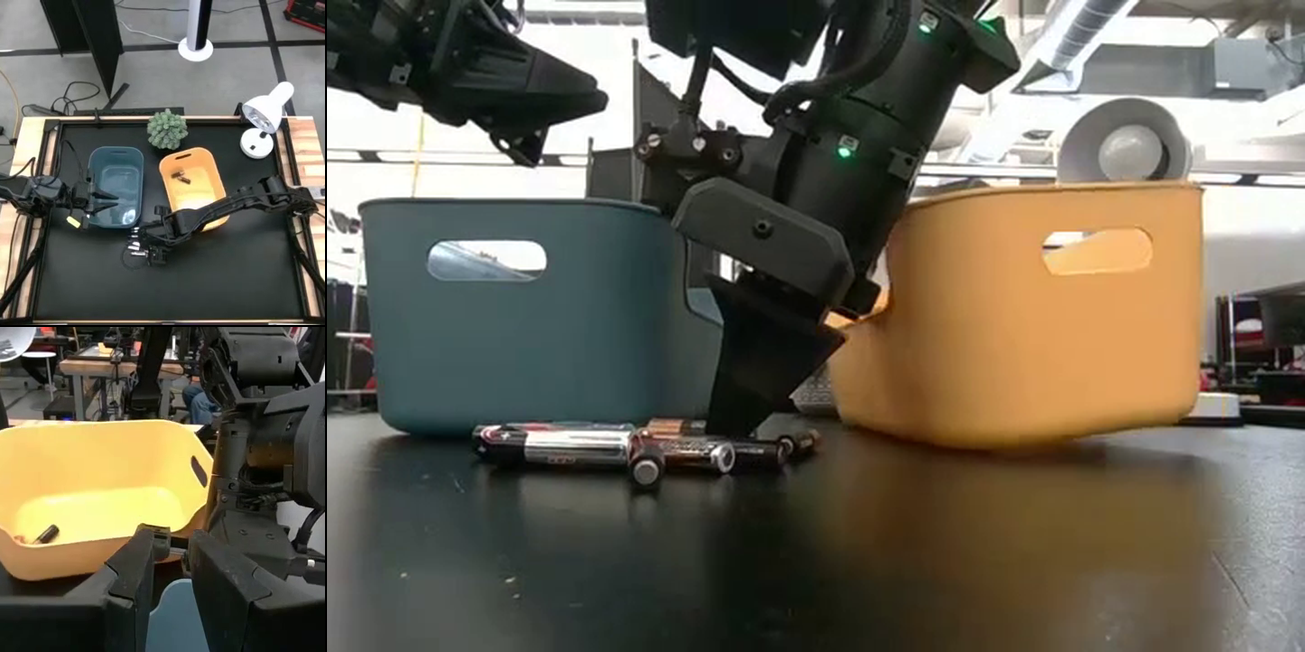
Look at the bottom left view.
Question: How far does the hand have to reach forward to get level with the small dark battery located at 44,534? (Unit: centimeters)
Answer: Still 26.9 centimeters.

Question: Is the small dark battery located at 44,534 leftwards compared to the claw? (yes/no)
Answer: Yes.

